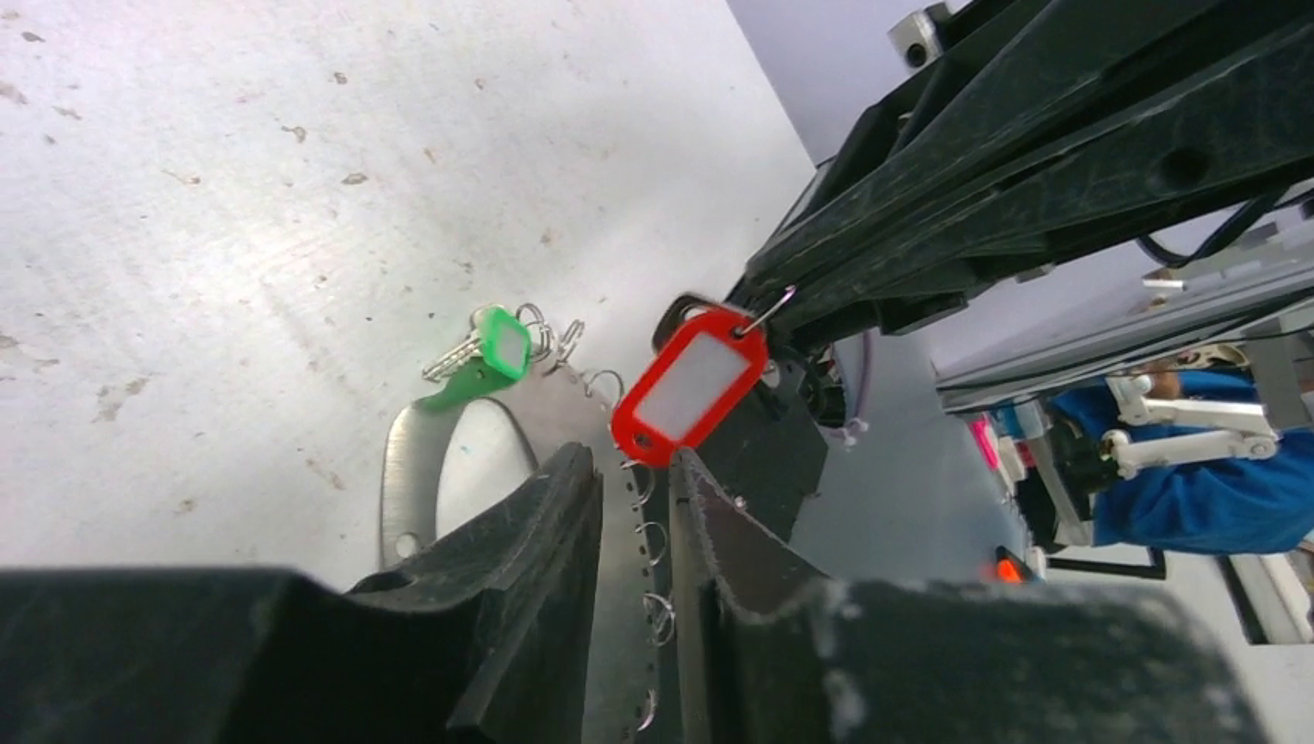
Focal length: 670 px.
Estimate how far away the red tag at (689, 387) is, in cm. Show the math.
True span ≈ 4.5 cm
Opposite edges: (634, 458), (746, 317)
Span in pixels = √((746 - 634)² + (458 - 317)²) = 180 px
Distance = focal length · true span / span in pixels = 670 · 4.5 / 180 = 16.8 cm
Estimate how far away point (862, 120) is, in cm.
18.2
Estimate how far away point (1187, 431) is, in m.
1.236
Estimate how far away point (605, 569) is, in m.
0.290
